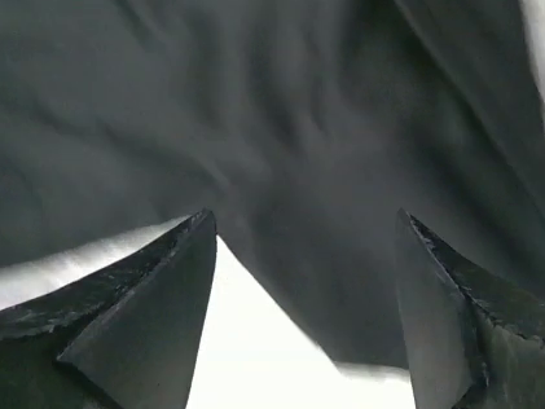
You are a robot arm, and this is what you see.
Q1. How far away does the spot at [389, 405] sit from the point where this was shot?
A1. 0.259 m

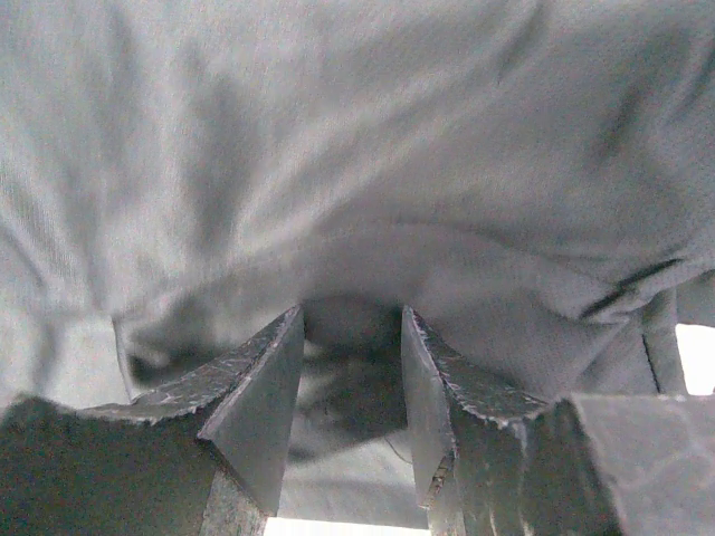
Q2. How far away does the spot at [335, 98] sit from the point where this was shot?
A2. 0.126 m

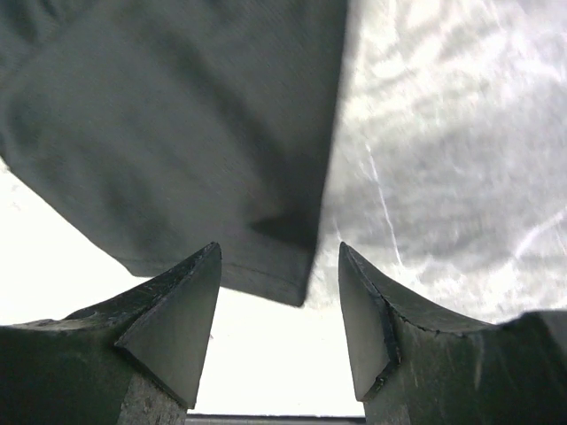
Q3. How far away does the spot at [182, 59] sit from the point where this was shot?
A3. 0.138 m

